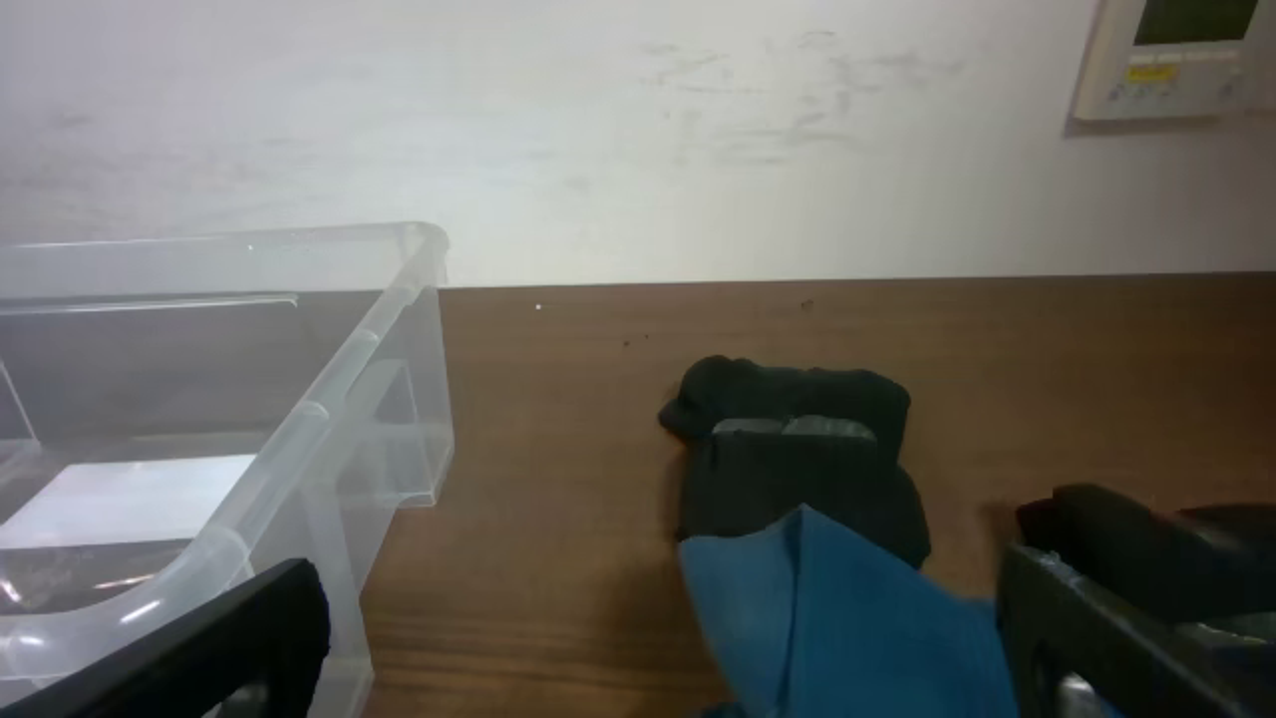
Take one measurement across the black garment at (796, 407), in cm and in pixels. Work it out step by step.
Real span ≈ 13.5 cm
Edges: (679, 394), (903, 420)
Apparent span = √((903 − 679)² + (420 − 394)²) = 226 px
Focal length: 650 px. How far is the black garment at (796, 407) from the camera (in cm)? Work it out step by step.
Depth = focal length × real span / apparent span = 650 × 13.5 / 226 = 38.8 cm
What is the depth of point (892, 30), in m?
0.51
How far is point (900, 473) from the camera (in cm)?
31.8
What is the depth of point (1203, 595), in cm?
23.2
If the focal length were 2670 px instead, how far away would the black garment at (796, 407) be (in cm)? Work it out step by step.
Depth = focal length × real span / apparent span = 2670 × 13.5 / 226 = 159.5 cm
